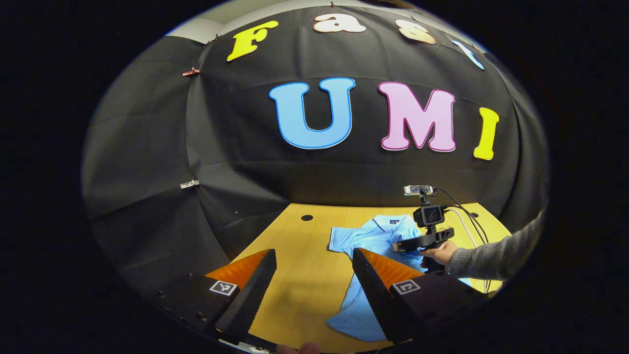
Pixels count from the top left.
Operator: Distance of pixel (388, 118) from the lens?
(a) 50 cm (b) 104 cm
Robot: (a) 50 cm
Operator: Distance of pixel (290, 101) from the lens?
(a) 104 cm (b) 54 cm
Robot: (b) 54 cm
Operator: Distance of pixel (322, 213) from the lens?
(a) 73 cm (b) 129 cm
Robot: (a) 73 cm
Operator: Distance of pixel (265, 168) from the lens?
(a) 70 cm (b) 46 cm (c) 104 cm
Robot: (a) 70 cm
